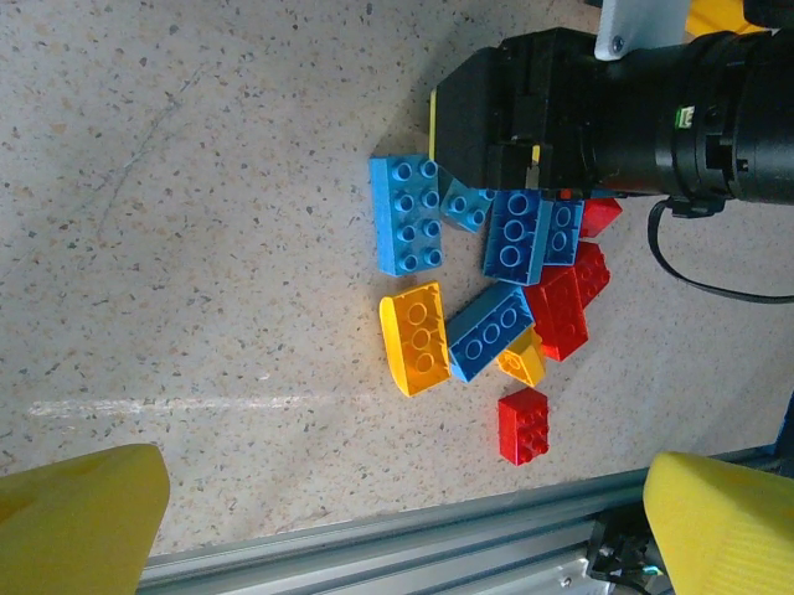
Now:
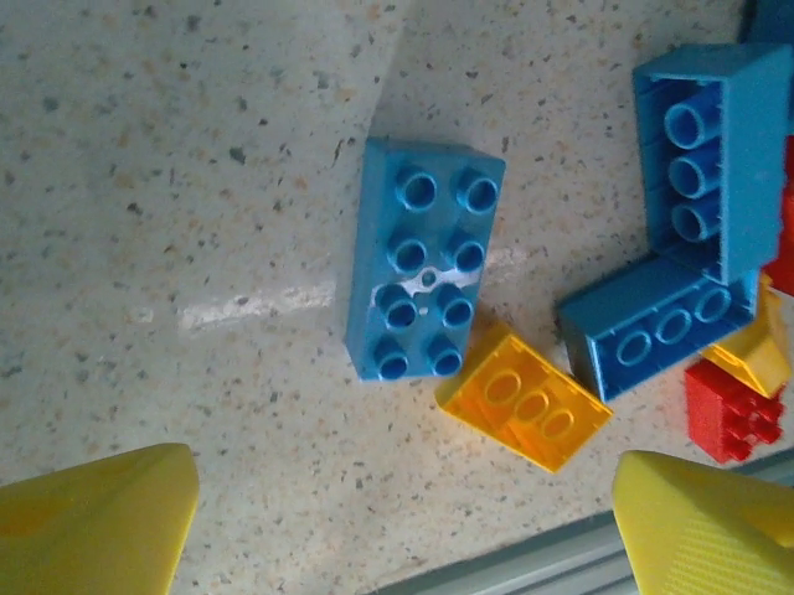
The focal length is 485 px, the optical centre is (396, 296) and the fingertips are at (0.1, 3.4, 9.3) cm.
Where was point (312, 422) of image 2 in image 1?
[294, 370]
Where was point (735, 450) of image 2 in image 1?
[524, 455]
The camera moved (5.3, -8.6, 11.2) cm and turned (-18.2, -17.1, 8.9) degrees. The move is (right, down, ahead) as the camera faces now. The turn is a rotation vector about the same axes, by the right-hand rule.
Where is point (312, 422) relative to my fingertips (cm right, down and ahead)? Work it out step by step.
Same point in image 1: (294, 370)
Lens distortion: small
Corrected for the turn = (294, 370) rotated by (18.2, 17.1, -8.9) degrees = (441, 218)
Shift in y = 218 - 422 = -204 px
Pixels from centre = 218 - 296 = -78 px
Depth = (focal length · move down - pixels from centre · move ahead) / shift = (485 · (-8.6) - (-78) · 11.2) / (-204) = (-4171 - (-873.6)) / (-204) = -3297.4 / (-204) = 16.2 cm
Right of the camera = (x - centre x) · depth / focal length = (312 - 396) · 16.2 / 485 = -2.8 cm
Down from the camera = (y - centre y) · depth / focal length = (422 - 296) · 16.2 / 485 = 4.2 cm
Offset = (right, down, depth) - fingertips = (-2.8, 4.2, 16.2) - (0.1, 3.4, 9.3) = (-2.9, 0.8, 6.9) cm
If I closed now, would that point be between the fingertips? no
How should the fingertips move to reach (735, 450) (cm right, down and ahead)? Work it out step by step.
Same point in image 1: (524, 455)
Lens distortion: small
Corrected for the turn = (524, 455) rotated by (18.2, 17.1, -8.9) degrees = (701, 270)
Shift in y = 270 - 450 = -180 px
Pixels from centre = 270 - 296 = -26 px
Depth = (focal length · move down - pixels from centre · move ahead) / shift = (485 · (-8.6) - (-26) · 11.2) / (-180) = (-4171 - (-291.2)) / (-180) = -3879.8 / (-180) = 21.6 cm
Right of the camera ≈ 15.3 cm
Down from the camera ≈ 7.0 cm
Offset = (right, down, depth) - fingertips = (15.3, 7.0, 21.6) - (0.1, 3.4, 9.3) = (15.2, 3.6, 12.3) cm
If I closed now, would that point be between the fingertips? no
